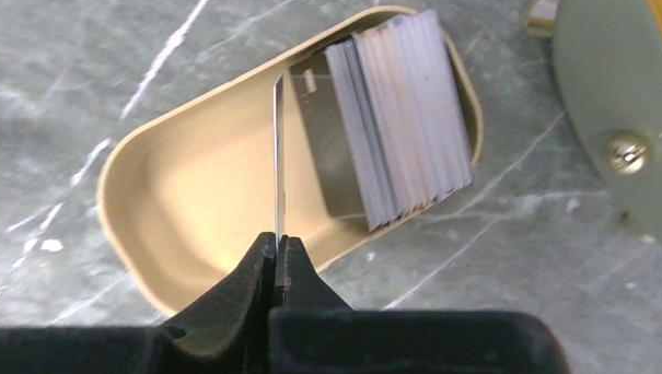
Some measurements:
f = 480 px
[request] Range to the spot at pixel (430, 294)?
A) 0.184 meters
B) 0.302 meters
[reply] B
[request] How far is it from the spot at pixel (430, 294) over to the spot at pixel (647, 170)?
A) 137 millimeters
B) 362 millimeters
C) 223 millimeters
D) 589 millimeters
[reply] A
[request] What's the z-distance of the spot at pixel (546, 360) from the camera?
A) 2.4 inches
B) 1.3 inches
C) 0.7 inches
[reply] B
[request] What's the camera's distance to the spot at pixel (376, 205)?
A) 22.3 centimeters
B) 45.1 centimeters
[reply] A
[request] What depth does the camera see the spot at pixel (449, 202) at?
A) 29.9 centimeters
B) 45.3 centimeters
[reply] A
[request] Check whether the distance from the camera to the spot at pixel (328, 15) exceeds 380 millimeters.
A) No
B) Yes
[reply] A
